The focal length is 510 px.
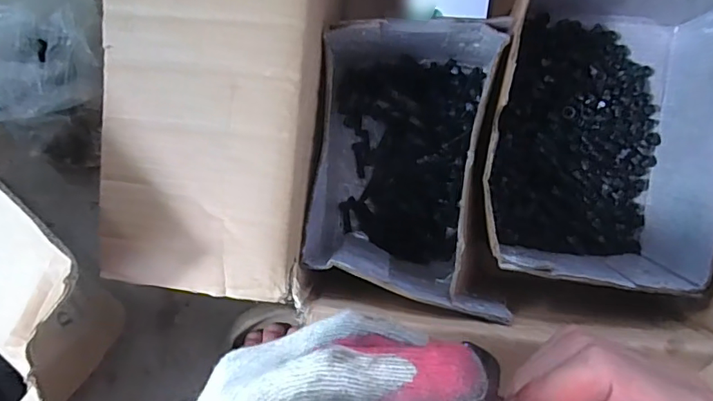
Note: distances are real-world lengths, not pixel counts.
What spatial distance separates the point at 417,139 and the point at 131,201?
0.755 ft

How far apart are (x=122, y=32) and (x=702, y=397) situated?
1.186ft

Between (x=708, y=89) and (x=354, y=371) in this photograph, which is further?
(x=708, y=89)

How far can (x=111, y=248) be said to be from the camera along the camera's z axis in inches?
13.97

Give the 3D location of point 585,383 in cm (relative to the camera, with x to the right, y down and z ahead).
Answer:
(8.4, 6.7, 18.9)

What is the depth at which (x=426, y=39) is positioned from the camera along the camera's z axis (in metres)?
0.378

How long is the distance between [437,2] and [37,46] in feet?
0.996

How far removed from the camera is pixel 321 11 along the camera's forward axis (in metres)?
0.339

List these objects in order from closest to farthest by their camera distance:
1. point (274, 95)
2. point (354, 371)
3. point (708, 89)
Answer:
point (354, 371) < point (274, 95) < point (708, 89)

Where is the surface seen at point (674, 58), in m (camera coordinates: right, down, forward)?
(0.256, -0.114, 0.407)

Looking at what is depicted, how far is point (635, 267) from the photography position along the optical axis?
0.388 meters

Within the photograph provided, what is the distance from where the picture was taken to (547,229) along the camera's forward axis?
41.8cm

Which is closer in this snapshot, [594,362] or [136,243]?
[594,362]

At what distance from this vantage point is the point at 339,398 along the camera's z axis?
0.528 ft

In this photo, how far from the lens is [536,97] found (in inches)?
15.99

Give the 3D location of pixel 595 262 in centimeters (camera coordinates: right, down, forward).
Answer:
(18.7, 4.8, 39.9)

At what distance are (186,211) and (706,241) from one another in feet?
1.142

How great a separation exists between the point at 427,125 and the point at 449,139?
23 mm

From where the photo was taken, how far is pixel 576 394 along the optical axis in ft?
0.623

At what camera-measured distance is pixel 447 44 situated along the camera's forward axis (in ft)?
1.262

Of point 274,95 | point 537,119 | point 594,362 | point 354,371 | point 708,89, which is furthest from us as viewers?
point 537,119

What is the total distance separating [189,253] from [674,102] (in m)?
0.387

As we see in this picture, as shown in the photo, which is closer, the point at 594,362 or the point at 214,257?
the point at 594,362
